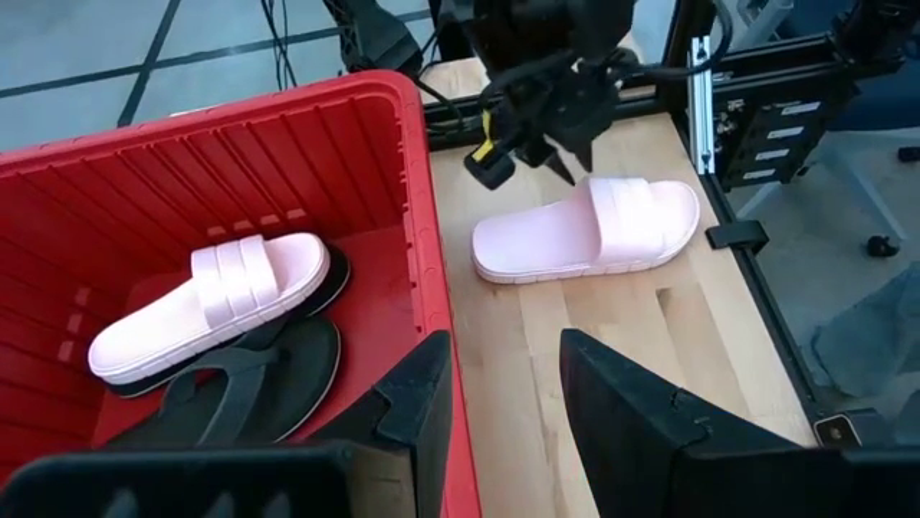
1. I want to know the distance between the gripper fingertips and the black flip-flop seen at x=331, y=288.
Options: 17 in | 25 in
17 in
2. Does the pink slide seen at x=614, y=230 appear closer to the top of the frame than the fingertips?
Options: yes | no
yes
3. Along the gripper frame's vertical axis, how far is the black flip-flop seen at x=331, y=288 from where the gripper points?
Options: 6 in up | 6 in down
6 in down
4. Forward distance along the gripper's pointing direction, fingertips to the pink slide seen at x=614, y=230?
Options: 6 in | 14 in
14 in
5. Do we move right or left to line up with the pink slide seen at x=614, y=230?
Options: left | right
right
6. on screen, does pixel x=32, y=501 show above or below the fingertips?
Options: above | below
below
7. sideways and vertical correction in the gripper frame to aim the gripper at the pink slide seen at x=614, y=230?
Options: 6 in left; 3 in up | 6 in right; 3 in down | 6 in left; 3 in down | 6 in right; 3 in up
6 in right; 3 in down
